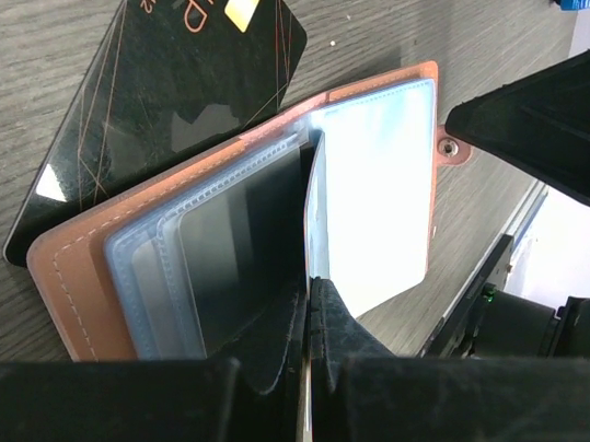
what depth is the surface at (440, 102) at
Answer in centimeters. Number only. 24.0
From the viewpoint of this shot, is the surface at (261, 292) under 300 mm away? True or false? true
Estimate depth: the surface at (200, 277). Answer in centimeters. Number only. 12.2
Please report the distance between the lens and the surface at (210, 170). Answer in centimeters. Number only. 12.2
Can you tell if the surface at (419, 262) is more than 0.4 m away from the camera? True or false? false
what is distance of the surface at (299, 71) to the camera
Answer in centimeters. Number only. 14.3
